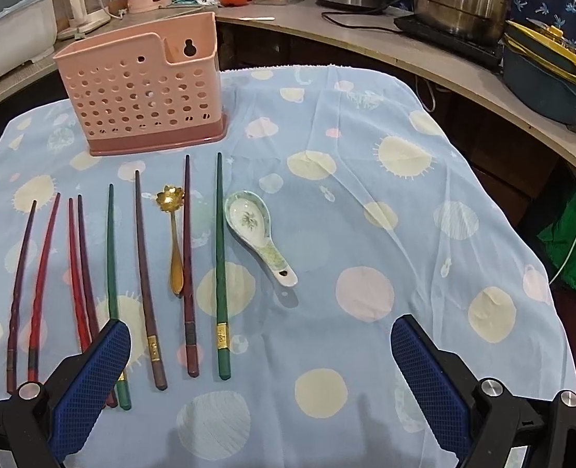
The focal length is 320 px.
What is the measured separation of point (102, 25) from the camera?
71.7 centimetres

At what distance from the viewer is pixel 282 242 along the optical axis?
0.893ft

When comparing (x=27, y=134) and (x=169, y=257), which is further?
(x=27, y=134)

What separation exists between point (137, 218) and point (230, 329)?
0.15 metres

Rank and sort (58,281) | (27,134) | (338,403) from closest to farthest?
(338,403) → (58,281) → (27,134)

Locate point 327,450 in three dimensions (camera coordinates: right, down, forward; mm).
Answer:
(27, 132, 165)

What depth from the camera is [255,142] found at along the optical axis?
36.3cm

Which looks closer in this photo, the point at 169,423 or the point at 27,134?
the point at 169,423

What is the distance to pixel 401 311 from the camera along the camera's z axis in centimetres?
22.9

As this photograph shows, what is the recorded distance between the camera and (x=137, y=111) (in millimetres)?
320

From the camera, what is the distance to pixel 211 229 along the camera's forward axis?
28.2 cm

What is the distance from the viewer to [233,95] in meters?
0.41

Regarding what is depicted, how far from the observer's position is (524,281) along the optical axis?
234 mm

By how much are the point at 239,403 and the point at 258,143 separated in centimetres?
27.7

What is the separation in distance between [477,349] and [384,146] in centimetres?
24.2

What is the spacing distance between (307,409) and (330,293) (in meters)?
0.09

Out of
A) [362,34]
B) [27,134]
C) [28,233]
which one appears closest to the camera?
[28,233]

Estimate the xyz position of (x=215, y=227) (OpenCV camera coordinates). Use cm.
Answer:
(-6.5, -0.6, 28.3)

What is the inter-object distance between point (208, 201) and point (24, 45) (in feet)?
2.42

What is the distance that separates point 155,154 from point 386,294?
0.30 meters

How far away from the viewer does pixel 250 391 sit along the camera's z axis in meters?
0.19

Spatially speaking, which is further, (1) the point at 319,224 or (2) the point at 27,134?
(2) the point at 27,134

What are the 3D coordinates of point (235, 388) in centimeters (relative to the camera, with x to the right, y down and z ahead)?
(-3.4, 10.2, 19.4)
